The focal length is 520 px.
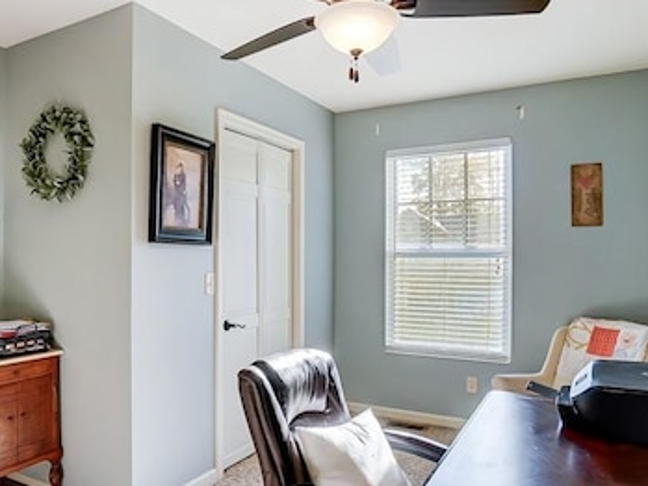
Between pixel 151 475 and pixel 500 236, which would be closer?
pixel 151 475

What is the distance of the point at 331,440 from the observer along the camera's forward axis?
156 cm

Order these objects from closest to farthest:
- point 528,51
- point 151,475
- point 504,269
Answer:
1. point 151,475
2. point 528,51
3. point 504,269

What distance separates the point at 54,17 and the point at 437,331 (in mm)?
3265

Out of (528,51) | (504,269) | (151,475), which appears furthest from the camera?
(504,269)

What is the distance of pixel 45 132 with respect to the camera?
2672 mm

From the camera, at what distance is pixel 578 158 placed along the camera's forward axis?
12.3ft

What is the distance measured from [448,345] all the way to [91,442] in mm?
2628

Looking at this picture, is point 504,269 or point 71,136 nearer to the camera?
point 71,136

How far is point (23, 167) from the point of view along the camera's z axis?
2.75 meters

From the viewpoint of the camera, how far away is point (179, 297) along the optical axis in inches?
107

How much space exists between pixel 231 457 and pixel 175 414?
2.20 feet

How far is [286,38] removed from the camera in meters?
2.08

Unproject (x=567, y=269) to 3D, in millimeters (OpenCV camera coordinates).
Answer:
(1640, 189, 3757)

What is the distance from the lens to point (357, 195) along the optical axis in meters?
4.39

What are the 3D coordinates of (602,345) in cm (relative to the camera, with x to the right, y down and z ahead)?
(165, 62, 330)

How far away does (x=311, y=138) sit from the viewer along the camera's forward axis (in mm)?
4092

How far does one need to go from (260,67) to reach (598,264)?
2582mm

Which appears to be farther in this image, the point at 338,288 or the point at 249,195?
the point at 338,288

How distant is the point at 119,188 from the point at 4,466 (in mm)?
1442

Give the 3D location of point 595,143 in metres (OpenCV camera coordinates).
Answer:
(1.78, -0.66, 3.70)

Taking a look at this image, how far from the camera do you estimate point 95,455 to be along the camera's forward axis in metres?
2.49

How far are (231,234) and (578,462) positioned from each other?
2.33m
